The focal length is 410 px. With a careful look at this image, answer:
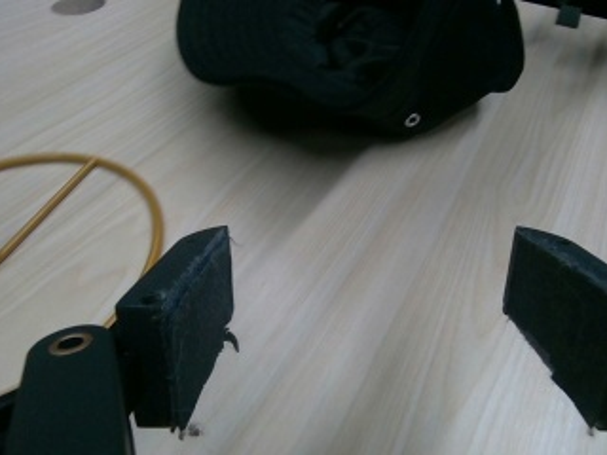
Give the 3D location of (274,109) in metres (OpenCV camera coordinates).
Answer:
(-0.021, -0.086, 0.302)

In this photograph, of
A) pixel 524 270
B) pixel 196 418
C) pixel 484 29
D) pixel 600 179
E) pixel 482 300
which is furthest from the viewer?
pixel 600 179

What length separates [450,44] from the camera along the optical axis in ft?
0.702

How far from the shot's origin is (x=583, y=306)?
7.2 centimetres

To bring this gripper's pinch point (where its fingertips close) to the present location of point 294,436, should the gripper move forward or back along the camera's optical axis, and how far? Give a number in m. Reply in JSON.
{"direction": "forward", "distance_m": 0.051}

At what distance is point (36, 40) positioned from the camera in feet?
1.215

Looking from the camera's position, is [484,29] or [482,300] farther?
[484,29]

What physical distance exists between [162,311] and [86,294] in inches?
6.45

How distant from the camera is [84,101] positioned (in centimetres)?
31.2

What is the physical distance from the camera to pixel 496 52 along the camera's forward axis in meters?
0.234

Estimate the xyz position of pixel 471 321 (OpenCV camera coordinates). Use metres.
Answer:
(0.080, 0.045, 0.191)

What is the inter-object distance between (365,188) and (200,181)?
101 millimetres

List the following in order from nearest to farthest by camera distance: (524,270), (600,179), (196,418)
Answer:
(524,270) → (196,418) → (600,179)

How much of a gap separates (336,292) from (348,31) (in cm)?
23.2

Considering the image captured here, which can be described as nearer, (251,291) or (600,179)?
(251,291)

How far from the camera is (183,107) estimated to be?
306 mm

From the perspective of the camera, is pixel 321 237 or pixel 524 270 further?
pixel 321 237

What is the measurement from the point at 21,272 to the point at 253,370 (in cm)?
13.2

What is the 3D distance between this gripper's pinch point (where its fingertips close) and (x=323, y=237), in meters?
0.114

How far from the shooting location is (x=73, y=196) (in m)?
0.251

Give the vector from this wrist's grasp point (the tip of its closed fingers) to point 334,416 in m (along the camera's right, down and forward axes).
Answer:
(-0.005, 0.070, 0.055)

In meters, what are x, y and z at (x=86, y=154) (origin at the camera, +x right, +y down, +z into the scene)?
(-0.139, -0.047, 0.274)

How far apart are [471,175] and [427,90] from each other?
6.3 centimetres

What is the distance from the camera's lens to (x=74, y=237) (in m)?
0.230

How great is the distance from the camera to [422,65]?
21.2 cm

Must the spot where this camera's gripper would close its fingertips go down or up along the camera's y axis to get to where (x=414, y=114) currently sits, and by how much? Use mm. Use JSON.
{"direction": "up", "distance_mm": 74}

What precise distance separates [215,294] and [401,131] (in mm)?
214
